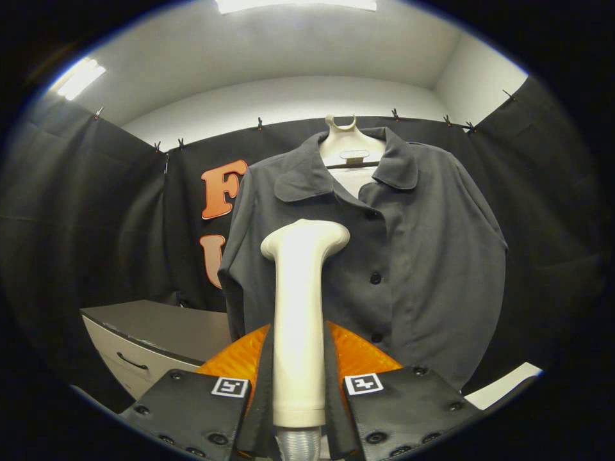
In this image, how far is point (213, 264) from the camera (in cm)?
100.4

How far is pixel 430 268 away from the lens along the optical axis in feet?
0.82

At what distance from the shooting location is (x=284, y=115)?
1.26 m

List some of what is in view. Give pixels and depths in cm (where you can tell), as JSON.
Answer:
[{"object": "garment steamer", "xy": [300, 307]}, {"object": "dark grey button-up shirt", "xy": [415, 257], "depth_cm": 25.6}, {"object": "drawer handle", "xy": [138, 365]}, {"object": "pale hanger", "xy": [349, 144]}]

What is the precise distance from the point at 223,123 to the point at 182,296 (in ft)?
4.50

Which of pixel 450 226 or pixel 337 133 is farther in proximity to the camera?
pixel 337 133

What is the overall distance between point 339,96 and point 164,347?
6.138 feet

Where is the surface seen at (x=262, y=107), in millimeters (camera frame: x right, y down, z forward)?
(-319, -1061, 1293)

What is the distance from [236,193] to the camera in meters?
1.03

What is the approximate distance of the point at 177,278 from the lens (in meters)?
1.00

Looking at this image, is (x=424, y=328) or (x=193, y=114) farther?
(x=193, y=114)

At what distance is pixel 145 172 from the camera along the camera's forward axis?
88.7cm

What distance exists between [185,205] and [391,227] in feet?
3.83

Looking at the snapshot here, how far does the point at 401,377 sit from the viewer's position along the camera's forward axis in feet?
0.19

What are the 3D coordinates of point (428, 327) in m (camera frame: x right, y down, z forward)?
(0.173, 0.153, 0.227)

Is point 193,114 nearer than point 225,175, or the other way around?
point 225,175

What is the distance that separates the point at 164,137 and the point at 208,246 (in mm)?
1278

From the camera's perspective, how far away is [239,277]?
23.2 centimetres
